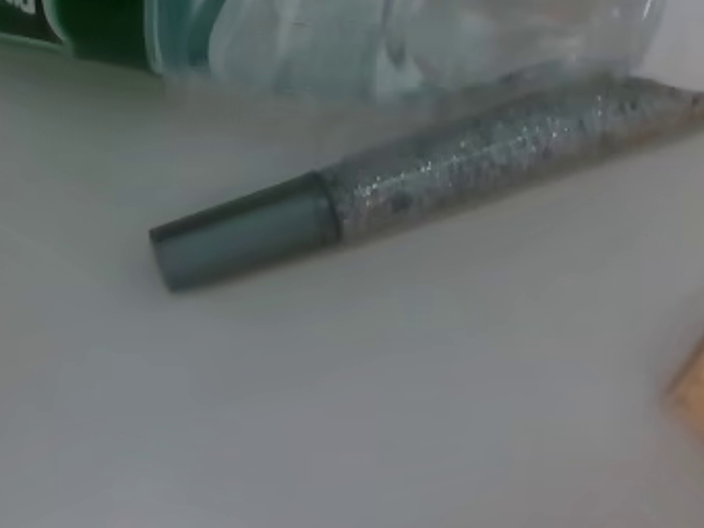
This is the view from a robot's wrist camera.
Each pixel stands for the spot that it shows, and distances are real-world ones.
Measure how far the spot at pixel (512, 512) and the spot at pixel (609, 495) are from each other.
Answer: 0.7 in
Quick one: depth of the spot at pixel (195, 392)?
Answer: 8.6 in
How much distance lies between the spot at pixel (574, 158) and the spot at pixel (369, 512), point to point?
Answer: 2.8 in
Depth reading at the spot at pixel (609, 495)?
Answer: 8.6 in
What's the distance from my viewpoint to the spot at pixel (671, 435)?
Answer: 8.7 in
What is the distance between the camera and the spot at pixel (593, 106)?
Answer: 8.8 in
